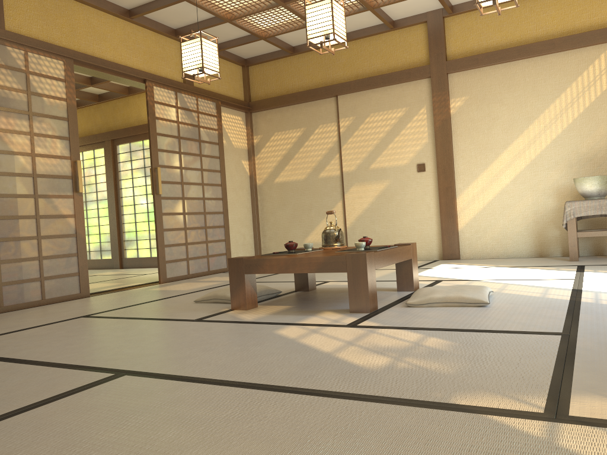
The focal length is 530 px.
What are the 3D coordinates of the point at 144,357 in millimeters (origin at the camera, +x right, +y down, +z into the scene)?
(-708, 579, 2338)

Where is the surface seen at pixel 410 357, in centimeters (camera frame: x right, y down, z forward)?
(41, 50, 203)

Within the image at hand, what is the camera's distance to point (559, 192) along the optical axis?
5.77 m

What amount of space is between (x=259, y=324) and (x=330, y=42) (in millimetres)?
2148

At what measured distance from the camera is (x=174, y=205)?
20.0 ft

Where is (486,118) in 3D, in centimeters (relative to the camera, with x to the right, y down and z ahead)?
(212, -126, 610)

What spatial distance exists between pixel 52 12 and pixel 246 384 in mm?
4572

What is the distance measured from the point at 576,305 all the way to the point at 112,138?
7976mm

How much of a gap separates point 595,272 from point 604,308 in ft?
5.55

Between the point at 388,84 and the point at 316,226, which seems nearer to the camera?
the point at 388,84

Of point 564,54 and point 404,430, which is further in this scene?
point 564,54

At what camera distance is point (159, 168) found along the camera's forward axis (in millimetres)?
5833

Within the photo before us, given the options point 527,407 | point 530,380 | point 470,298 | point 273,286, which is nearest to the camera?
point 527,407

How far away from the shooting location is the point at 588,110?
560 cm

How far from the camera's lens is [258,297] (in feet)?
12.9

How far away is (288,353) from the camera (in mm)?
2231

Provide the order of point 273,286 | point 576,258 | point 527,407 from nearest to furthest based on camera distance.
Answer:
point 527,407
point 273,286
point 576,258

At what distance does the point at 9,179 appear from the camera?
437 centimetres

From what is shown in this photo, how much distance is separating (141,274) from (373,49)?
14.4 ft

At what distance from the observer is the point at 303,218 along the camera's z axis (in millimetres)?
7351

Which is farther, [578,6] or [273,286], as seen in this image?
[578,6]

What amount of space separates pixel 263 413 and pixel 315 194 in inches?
229

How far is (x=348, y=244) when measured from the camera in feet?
23.0
